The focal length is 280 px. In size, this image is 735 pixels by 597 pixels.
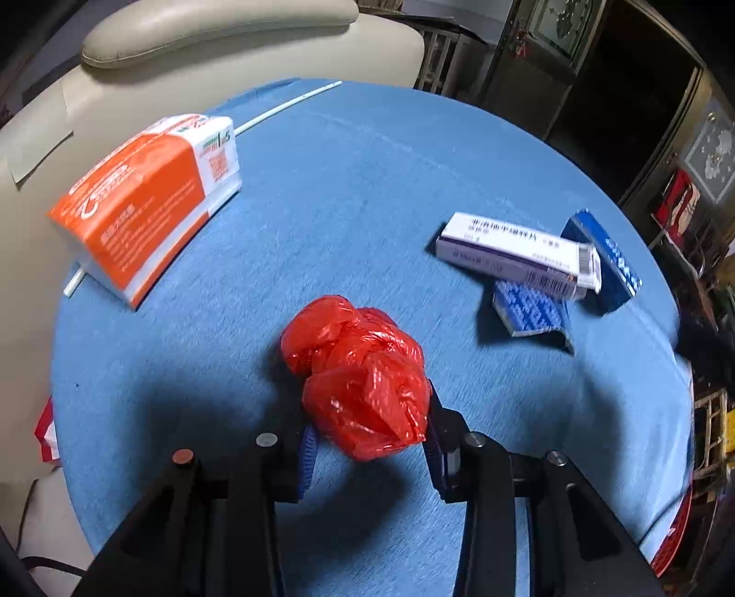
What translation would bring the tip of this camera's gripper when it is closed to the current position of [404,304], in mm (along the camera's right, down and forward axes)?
(23, -41, 37)

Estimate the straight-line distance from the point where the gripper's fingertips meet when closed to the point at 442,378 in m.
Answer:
0.045

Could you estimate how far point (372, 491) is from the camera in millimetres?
113

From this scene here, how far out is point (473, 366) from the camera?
153 mm

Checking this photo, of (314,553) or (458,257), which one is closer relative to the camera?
(314,553)

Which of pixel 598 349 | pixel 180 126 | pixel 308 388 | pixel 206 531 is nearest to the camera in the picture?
pixel 206 531

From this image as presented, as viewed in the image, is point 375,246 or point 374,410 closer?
point 374,410

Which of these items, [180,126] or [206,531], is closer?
[206,531]

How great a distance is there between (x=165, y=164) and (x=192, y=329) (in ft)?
0.318

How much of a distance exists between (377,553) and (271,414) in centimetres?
8.5

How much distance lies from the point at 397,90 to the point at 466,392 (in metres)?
0.557

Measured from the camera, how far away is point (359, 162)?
0.243m

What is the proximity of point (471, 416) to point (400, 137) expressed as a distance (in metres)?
0.311

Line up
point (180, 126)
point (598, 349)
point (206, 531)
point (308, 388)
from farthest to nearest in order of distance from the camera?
point (598, 349) → point (180, 126) → point (308, 388) → point (206, 531)

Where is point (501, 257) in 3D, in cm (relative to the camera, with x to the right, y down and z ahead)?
(8.9, -3.7, 16.7)

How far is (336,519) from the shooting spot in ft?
0.340

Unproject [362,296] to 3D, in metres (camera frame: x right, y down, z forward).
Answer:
(-0.002, -0.011, 0.166)

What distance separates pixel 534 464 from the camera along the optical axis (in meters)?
0.067

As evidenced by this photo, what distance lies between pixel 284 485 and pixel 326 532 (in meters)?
0.062

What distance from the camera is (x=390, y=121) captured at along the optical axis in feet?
1.045

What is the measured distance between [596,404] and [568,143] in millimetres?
3964

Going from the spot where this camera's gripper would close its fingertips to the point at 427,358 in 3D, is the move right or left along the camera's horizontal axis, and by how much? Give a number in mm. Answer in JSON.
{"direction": "right", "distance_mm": 34}

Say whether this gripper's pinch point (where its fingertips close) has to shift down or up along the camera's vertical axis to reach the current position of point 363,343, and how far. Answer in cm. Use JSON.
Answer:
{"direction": "up", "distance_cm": 2.5}

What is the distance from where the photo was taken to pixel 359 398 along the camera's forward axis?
0.081 meters

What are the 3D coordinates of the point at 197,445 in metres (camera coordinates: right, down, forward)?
(-0.082, 0.063, 0.108)

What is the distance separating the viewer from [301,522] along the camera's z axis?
0.100 meters

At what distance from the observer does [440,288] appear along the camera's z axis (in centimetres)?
17.8
